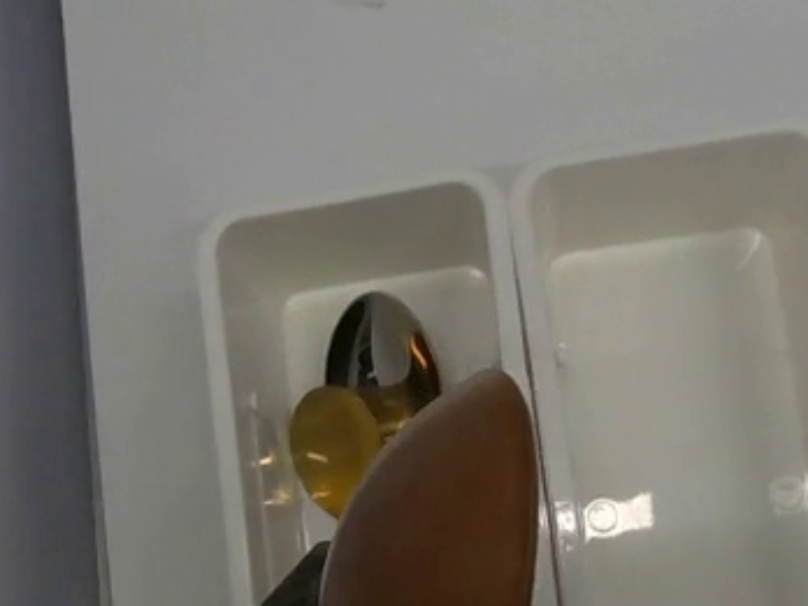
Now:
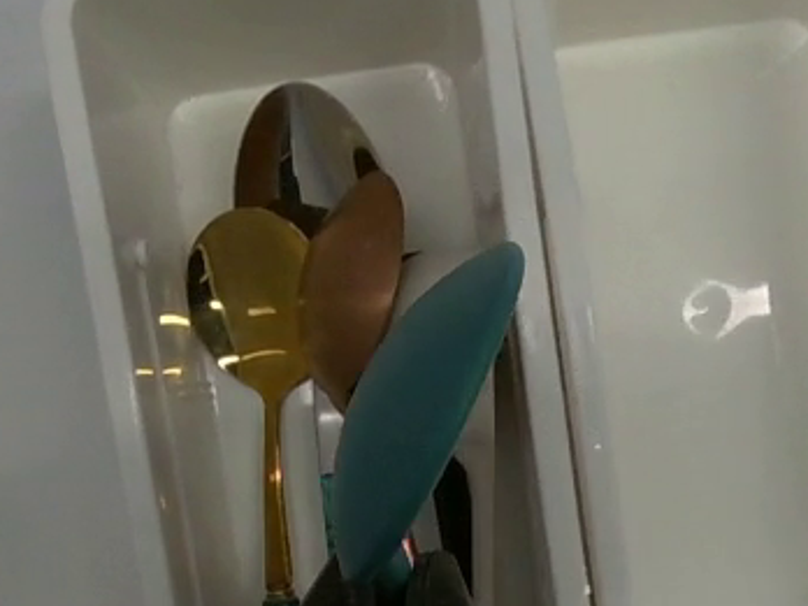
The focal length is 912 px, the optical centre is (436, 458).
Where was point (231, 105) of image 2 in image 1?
[328, 300]
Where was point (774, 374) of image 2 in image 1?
[744, 504]
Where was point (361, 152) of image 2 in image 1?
[418, 338]
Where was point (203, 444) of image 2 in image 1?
[291, 544]
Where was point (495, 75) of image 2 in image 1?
[498, 284]
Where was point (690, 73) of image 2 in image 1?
[672, 271]
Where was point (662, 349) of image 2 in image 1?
[651, 481]
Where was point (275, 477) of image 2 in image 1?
hidden
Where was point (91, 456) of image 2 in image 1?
[212, 553]
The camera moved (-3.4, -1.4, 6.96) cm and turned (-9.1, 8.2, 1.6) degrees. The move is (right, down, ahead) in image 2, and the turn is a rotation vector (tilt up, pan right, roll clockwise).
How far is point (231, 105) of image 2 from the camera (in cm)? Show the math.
In image 1: (328, 300)
Lens distortion: small
With the camera's turn undone = (328, 300) rotated by (9.1, -8.2, -1.6) degrees = (178, 143)
Parallax in x = 178 - 231 = -53 px
Pixels from centre = 178 - 436 = -258 px
Depth = (focal length · move right - pixels from centre · move ahead) / parallax = (912 · (-3.4) - (-258) · 6.96) / (-53) = (-3100.8 - (-1795.68)) / (-53) = -1305.12 / (-53) = 24.6 cm
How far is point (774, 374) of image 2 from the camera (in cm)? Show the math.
In image 1: (744, 504)
Lens distortion: small
With the camera's turn undone = (744, 504) rotated by (9.1, -8.2, -1.6) degrees = (604, 353)
Parallax in x = 604 - 774 = -170 px
Pixels from centre = 604 - 436 = 168 px
Depth = (focal length · move right - pixels from centre · move ahead) / parallax = (912 · (-3.4) - 168 · 6.96) / (-170) = (-3100.8 - 1169.28) / (-170) = -4270.08 / (-170) = 25.1 cm
